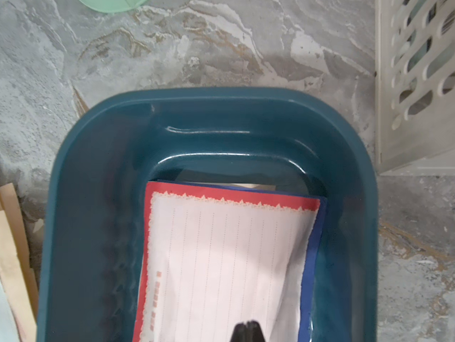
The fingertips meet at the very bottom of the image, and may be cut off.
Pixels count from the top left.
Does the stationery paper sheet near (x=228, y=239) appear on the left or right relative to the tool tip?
left

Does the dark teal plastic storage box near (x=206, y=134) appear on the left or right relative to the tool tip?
left

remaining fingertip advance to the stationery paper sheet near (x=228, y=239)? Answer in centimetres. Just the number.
6.7

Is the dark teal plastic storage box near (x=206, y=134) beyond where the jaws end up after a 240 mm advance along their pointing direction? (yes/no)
No

